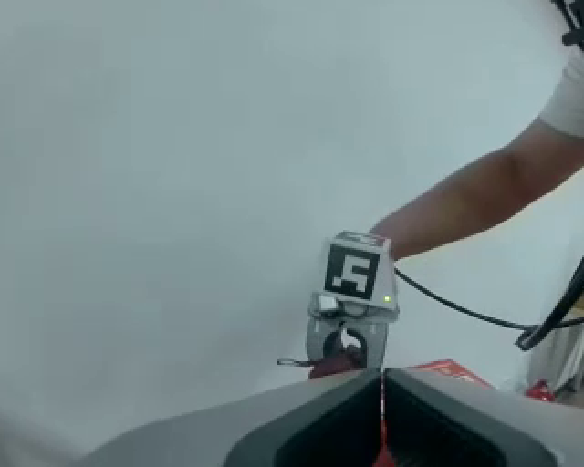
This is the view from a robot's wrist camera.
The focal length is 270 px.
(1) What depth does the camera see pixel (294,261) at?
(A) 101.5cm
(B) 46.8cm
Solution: B
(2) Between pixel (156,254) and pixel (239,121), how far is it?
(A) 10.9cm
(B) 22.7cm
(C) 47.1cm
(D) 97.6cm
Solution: B
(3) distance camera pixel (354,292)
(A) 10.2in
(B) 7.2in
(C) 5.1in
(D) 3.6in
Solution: A
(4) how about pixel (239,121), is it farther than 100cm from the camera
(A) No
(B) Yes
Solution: A
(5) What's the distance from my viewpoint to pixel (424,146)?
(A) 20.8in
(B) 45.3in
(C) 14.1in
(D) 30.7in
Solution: A
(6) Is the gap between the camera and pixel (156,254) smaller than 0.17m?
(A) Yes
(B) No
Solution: B
